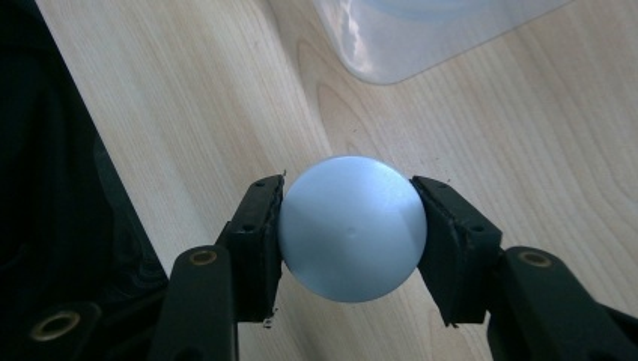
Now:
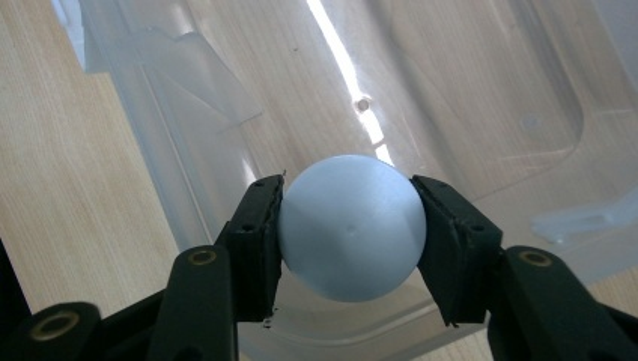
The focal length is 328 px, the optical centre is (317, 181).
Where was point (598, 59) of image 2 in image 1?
out of view
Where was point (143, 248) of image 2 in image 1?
[209, 80]
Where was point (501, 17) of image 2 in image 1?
out of view
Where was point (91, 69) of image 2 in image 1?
out of view
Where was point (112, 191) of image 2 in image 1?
[177, 28]
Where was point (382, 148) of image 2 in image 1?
out of view
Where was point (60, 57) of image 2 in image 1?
out of view
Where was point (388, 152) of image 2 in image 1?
out of view
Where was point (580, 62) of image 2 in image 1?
out of view
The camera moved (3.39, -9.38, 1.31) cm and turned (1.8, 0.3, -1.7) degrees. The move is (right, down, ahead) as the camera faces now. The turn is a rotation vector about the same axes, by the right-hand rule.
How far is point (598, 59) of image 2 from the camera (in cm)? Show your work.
Same point in image 1: out of view, so can't triangulate
Estimated depth ≈ 17.7 cm
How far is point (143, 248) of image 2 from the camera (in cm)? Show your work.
Same point in image 1: (209, 80)
Lens distortion: small
Without the rotation = (209, 80) rotated by (-1.8, -0.3, 1.7) degrees = (211, 88)
Parallax in y = 88 - 248 = -160 px
Pixels from centre = 88 - 181 = -93 px
Depth = (focal length · move down - pixels from centre · move ahead) / parallax = (328 · (-9.38) - (-93) · 1.31) / (-160) = (-3076.64 - (-121.83)) / (-160) = -2954.81 / (-160) = 18.5 cm
